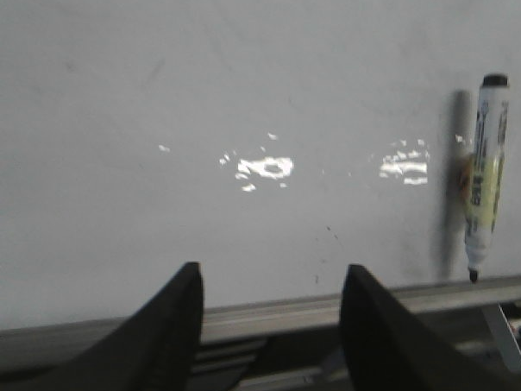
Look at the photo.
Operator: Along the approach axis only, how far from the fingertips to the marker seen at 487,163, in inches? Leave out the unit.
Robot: 5.4
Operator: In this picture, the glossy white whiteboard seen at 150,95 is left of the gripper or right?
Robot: left
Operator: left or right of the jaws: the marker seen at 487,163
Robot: right
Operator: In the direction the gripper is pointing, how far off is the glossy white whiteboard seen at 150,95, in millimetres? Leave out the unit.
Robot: 104
